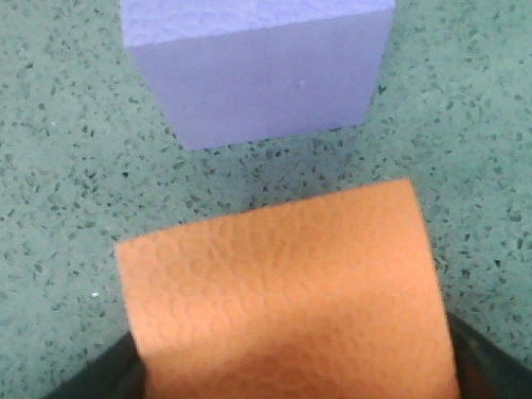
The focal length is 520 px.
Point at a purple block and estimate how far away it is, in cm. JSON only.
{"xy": [240, 70], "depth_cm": 12.7}
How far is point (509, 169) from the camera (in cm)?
16.8
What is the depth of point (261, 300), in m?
0.095
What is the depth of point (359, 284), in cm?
9.6
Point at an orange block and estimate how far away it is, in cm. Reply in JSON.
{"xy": [289, 327], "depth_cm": 9.4}
